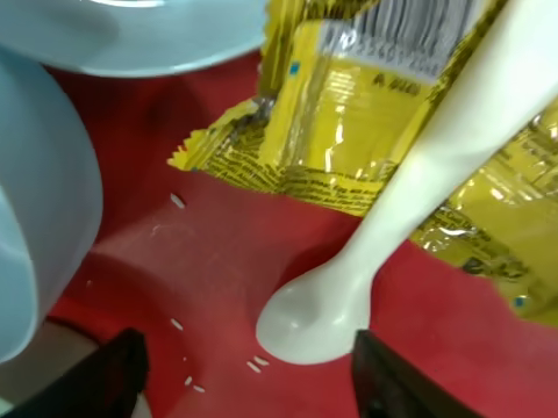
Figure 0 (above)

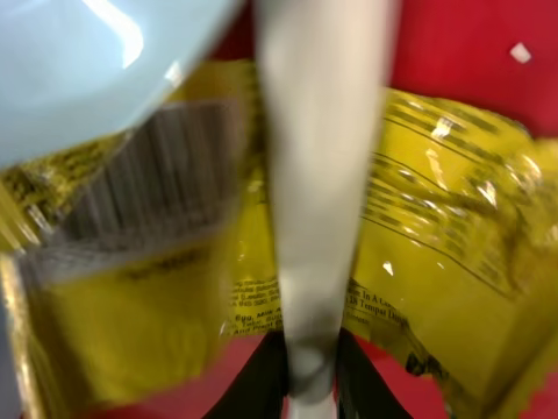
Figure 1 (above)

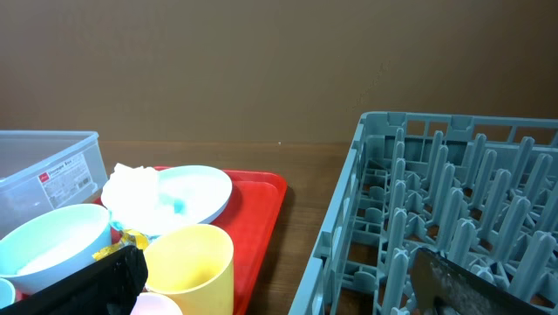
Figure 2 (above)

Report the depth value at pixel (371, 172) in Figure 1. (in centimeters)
Seen from the camera, pixel (371, 172) in Figure 1 lies at a depth of 8.5 centimetres.
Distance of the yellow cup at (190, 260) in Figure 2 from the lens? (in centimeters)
The range from the camera to the yellow cup at (190, 260) in Figure 2 is 27.4 centimetres.
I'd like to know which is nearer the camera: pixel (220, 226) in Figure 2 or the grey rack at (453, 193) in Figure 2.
Comparing how far pixel (220, 226) in Figure 2 and the grey rack at (453, 193) in Figure 2 are from the camera, the nearer is the grey rack at (453, 193) in Figure 2.
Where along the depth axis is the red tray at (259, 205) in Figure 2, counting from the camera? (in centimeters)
The distance between the lens and the red tray at (259, 205) in Figure 2 is 42.7 centimetres.
